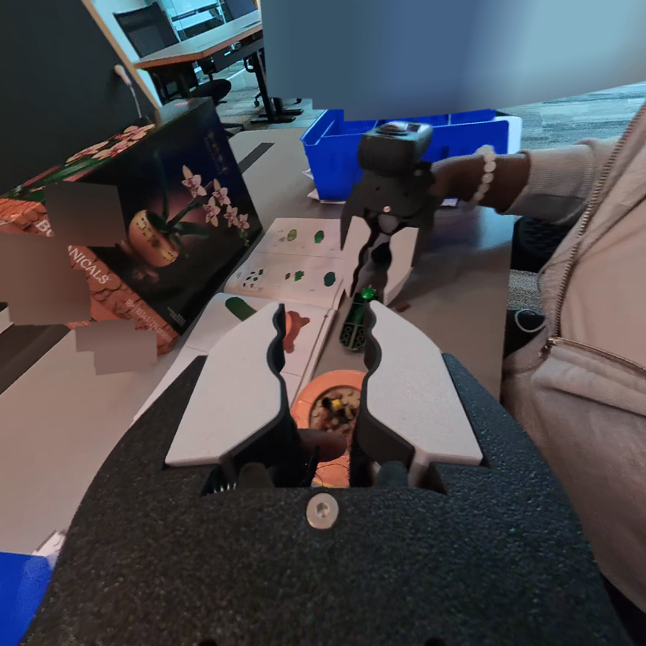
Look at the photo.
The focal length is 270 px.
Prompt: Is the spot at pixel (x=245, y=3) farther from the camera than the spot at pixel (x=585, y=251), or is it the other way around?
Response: The spot at pixel (x=245, y=3)

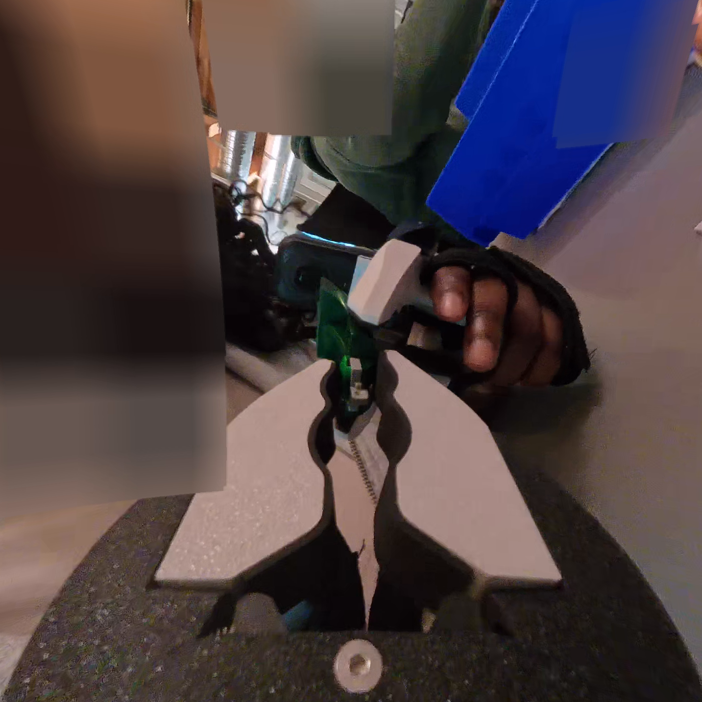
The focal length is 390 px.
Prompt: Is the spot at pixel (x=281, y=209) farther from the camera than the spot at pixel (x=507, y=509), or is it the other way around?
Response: The spot at pixel (x=281, y=209)

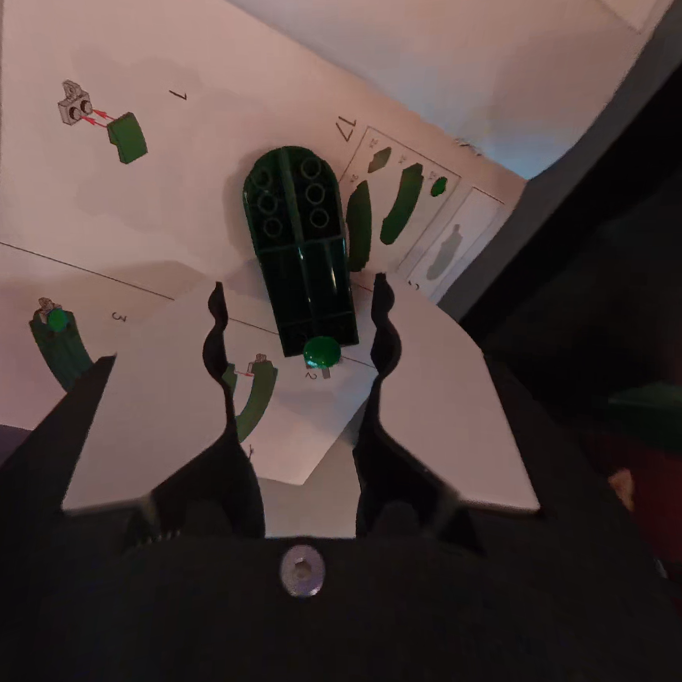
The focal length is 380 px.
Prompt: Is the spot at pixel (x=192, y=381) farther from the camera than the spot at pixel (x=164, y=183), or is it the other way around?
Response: The spot at pixel (x=164, y=183)

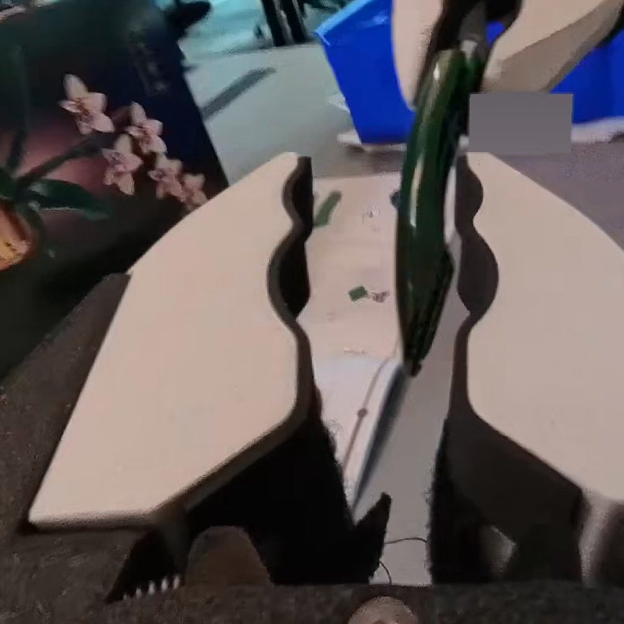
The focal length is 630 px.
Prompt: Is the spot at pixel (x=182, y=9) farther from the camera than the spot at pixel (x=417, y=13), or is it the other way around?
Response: The spot at pixel (x=182, y=9)

